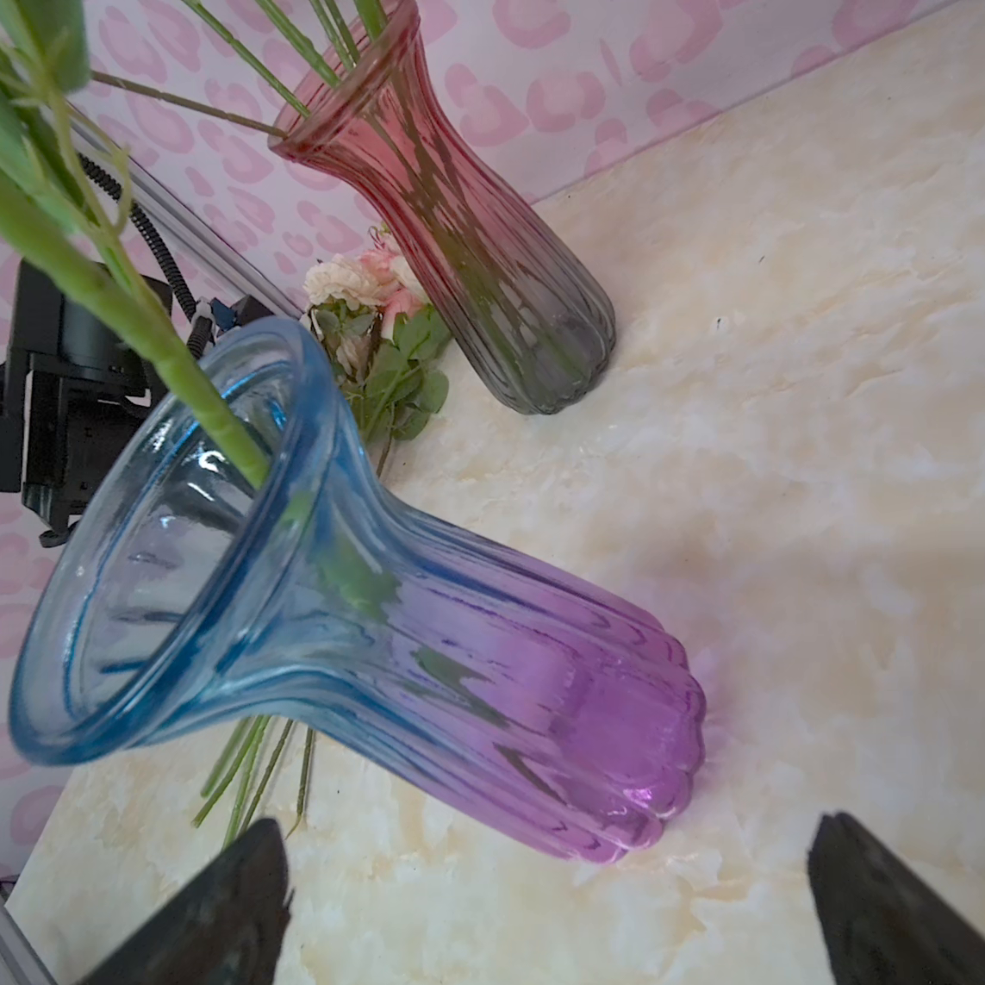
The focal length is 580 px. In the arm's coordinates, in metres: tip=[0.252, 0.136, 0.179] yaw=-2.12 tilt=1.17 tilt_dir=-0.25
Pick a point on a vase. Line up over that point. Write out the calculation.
Vase: at (302, 601)
Spot straight below the gripper: (806, 900)
Gap right in the image ≈ -0.033 m
Gap up in the image ≈ 0.038 m
Image right, in the arm's axes = (cos(yaw), sin(yaw)) = (cos(-2.12), sin(-2.12)) = (-0.522, -0.853)
Image up, in the arm's axes = (-sin(yaw), cos(yaw)) = (0.853, -0.522)
Move = gap right × image right + gap up × image up = -0.033 × (-0.522, -0.853) + 0.038 × (0.853, -0.522) = (0.050, 0.008) m
Target = tip + move = (0.252, 0.136) + (0.050, 0.008) = (0.302, 0.144) m
Length of the move = √(0.050² + 0.008²) = 0.051 m
Lined up already (within 0.02 m)? 0.051 ≥ 0.02, so no
